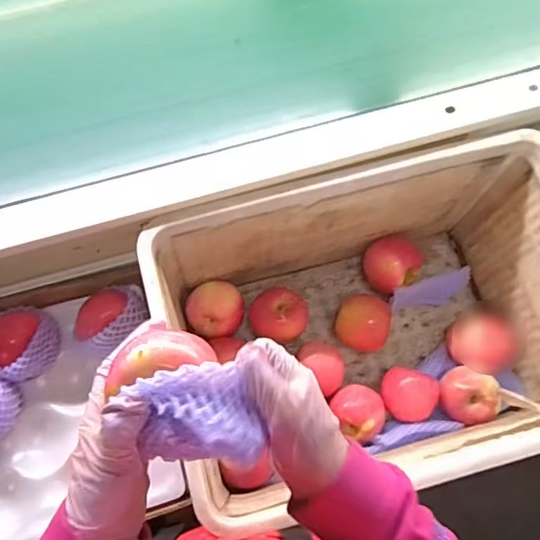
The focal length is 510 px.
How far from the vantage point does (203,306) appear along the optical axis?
736 mm

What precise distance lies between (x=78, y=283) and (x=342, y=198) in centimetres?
36.9

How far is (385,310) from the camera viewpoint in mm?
762

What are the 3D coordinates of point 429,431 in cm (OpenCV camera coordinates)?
(21.9, 22.7, 70.5)

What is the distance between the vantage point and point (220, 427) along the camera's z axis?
0.313 metres

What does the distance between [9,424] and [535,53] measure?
964 millimetres

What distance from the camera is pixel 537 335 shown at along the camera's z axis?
2.364 feet

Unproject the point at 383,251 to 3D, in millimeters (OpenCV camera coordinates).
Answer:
(171, -25, 786)

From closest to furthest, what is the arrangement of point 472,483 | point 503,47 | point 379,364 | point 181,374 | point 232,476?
point 181,374 → point 232,476 → point 379,364 → point 503,47 → point 472,483

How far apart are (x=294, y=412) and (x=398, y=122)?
462mm

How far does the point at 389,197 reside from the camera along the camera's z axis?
0.679 metres

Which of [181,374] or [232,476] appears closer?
[181,374]

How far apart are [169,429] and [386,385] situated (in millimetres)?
476

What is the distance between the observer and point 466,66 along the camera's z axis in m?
0.905

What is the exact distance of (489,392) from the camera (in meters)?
0.703

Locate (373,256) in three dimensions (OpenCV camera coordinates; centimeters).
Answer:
(15.8, -1.8, 79.7)

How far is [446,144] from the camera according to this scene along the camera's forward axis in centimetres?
63.9

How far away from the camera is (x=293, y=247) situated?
2.460 ft

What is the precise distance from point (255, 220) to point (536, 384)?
18.85 inches

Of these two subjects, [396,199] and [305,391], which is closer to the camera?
[305,391]

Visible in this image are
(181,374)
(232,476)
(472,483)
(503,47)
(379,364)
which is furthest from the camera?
(472,483)

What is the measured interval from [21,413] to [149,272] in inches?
11.19

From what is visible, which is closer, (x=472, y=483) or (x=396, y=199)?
(x=396, y=199)
